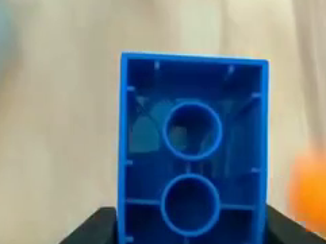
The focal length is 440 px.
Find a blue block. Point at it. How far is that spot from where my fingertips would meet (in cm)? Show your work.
Where the fingertips would meet: pixel (176, 221), depth ≈ 11.0 cm
Blue block: pixel (192, 212), depth ≈ 9.4 cm
Ahead = object depth − fingertip depth = 9.4 − 11.0 = -1.6 cm
Right of the fingertips ≈ 0.2 cm
Down from the fingertips ≈ -0.5 cm
Total distance = √(ahead² + right² + down²) = √((-1.6)² + 0.2² + (-0.5)²) = 1.7 cm
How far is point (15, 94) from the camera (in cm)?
28.9
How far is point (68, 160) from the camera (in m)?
0.258
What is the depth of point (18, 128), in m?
0.274
